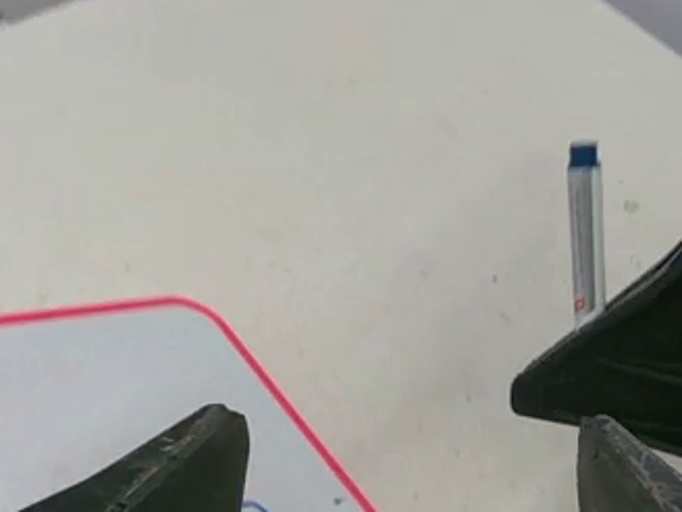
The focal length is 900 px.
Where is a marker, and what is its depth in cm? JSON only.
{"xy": [585, 155], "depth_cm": 28.5}
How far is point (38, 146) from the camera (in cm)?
56.7
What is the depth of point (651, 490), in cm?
10.9
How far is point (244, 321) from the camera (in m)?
0.53
